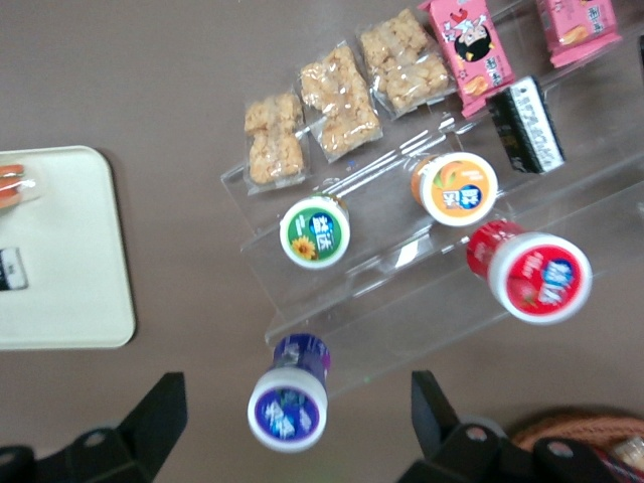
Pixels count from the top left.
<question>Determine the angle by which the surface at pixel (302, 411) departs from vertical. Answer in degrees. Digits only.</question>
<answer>86</answer>
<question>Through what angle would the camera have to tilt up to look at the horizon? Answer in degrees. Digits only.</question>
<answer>78</answer>
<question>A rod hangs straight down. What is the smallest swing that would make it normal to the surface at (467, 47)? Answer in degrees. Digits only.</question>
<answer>1</answer>
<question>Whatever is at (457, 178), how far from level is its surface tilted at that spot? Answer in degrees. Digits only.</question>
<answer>1</answer>
